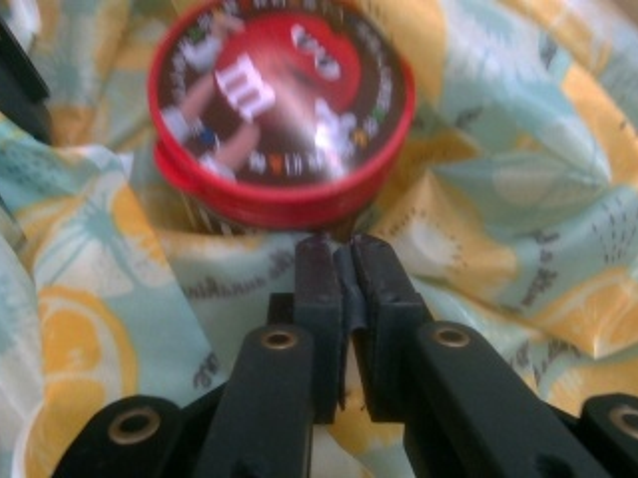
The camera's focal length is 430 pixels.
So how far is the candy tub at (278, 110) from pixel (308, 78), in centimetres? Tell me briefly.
The real-world distance between the candy tub at (278, 110) and pixel (308, 78) is approximately 1.1 cm.
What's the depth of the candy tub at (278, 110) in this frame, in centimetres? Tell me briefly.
In camera coordinates, the candy tub at (278, 110) has a depth of 9.9 cm.
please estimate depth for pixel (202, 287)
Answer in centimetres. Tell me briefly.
From where the picture was taken, pixel (202, 287) is about 9.6 cm away.
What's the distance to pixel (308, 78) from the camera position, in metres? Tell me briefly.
The range from the camera to pixel (308, 78) is 0.102 m.
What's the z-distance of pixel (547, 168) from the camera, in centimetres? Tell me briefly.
Pixel (547, 168) lies at roughly 10.7 cm from the camera.
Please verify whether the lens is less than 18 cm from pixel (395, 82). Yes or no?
yes
